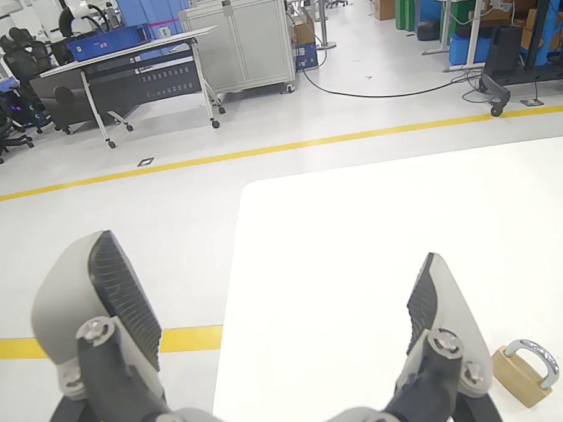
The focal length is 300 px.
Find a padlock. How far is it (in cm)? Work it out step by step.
Position in the image: (516, 375)
Opposite edges: (503, 346), (550, 393)
Apparent size = √((550 − 503)² + (393 − 346)²) = 66 px
True size ≈ 4.8 cm
Depth = focal length × true size / apparent size = 300 × 4.8 / 66 = 21.8 cm
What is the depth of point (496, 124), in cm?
188.1
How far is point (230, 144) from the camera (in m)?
2.341
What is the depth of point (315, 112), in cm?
249.3
